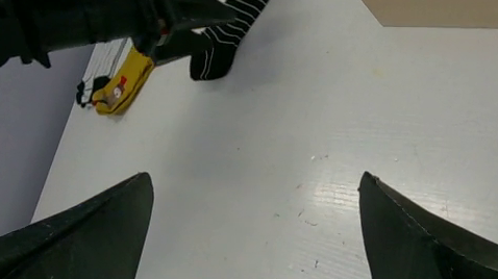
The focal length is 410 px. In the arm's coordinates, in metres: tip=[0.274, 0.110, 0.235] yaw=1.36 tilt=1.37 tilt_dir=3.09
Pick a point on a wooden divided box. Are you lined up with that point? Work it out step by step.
Wooden divided box: at (469, 5)
Where the gripper would land if lowered straight down: (452, 258)
Error right in the picture ≈ 0.059 m
Error up in the picture ≈ 0.185 m
Picture right, in the arm's axes = (cos(yaw), sin(yaw)) = (cos(1.36), sin(1.36)) = (0.209, 0.978)
Picture up, in the arm's axes = (-sin(yaw), cos(yaw)) = (-0.978, 0.209)
Move = error right × picture right + error up × picture up = 0.059 × (0.209, 0.978) + 0.185 × (-0.978, 0.209) = (-0.169, 0.096) m
New position = tip + move = (0.274, 0.110) + (-0.169, 0.096) = (0.105, 0.206) m
Length of the move = √((-0.169)² + 0.096²) = 0.194 m
Lined up (within 0.02 m)? 0.194 ≥ 0.02, so no
